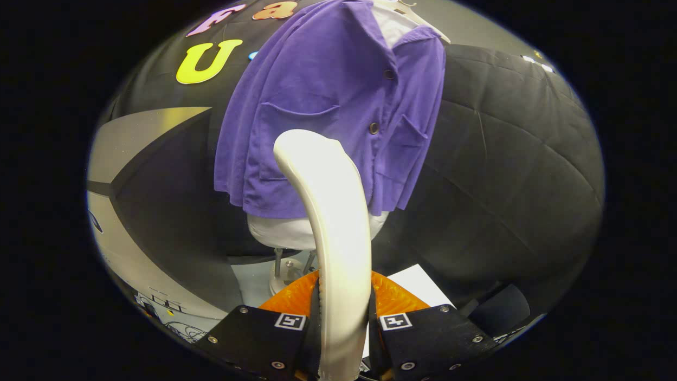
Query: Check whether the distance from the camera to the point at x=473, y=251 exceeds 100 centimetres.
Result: no
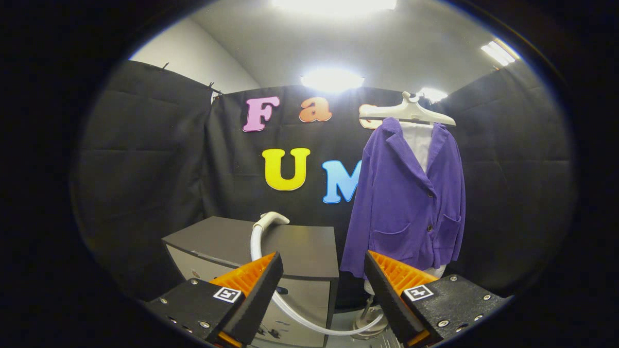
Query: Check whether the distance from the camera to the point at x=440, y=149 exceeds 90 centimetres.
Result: no
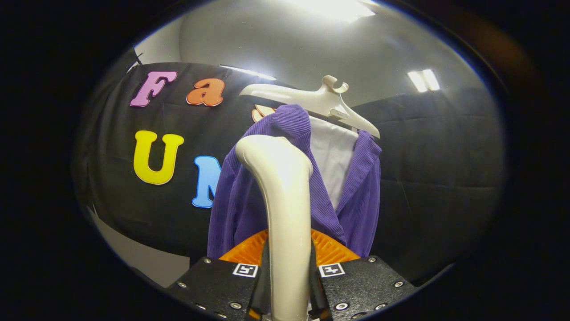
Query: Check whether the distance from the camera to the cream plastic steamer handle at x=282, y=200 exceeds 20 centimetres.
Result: no
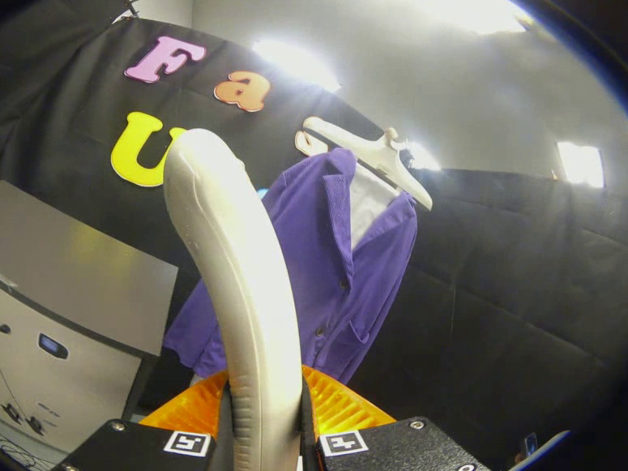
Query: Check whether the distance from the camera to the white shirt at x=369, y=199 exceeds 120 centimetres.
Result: no
